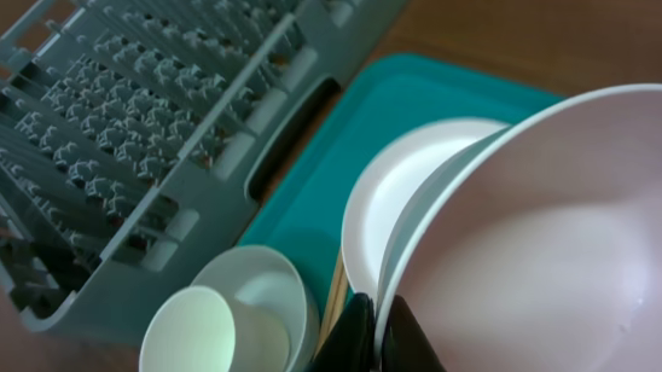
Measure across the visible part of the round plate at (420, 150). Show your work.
True size ≈ 15.6 cm
Edge pixels: (344, 266), (458, 118)
Apparent size = √((458 - 344)² + (266 - 118)²) = 187 px
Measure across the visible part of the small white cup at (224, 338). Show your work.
True size ≈ 9.6 cm
Edge pixels: (144, 338), (288, 338)
Apparent size = 288 - 144 = 144 px
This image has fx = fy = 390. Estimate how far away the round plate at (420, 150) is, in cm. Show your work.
Depth = focal length × true size / apparent size = 390 × 15.6 / 187 = 32.5 cm
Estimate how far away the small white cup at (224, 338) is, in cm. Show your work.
Depth = focal length × true size / apparent size = 390 × 9.6 / 144 = 26.0 cm
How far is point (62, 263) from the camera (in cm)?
37.5
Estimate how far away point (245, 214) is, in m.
0.39
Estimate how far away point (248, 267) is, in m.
0.34
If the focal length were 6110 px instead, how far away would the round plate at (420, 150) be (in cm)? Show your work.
Depth = focal length × true size / apparent size = 6110 × 15.6 / 187 = 509.7 cm
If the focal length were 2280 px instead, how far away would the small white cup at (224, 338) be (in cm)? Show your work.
Depth = focal length × true size / apparent size = 2280 × 9.6 / 144 = 152.0 cm
